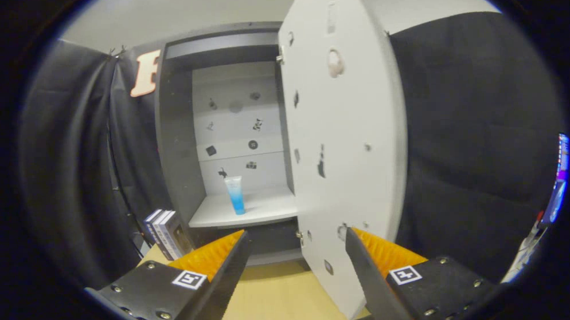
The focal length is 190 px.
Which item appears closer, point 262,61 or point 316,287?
point 316,287

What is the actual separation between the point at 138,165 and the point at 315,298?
103.4 cm

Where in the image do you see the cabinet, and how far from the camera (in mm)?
(176, 135), 502 mm

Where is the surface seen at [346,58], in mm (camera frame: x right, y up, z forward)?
(66, 129, 170)

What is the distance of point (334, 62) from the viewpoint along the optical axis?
195mm

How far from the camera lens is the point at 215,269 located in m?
0.084

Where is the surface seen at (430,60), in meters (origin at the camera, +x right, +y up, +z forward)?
(0.774, 0.623, 0.637)

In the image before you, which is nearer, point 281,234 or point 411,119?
point 281,234

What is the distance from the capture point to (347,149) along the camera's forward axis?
0.206 metres

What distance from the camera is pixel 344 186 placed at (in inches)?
8.84

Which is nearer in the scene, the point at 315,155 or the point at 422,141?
the point at 315,155

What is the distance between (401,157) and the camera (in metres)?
0.135

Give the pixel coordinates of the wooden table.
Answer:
(271, 300)

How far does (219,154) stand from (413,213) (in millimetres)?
1146

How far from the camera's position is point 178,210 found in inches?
17.05

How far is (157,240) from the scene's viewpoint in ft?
1.937

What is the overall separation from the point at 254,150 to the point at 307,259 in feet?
1.656

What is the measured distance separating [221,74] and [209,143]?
0.335 metres

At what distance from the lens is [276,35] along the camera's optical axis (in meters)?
0.470
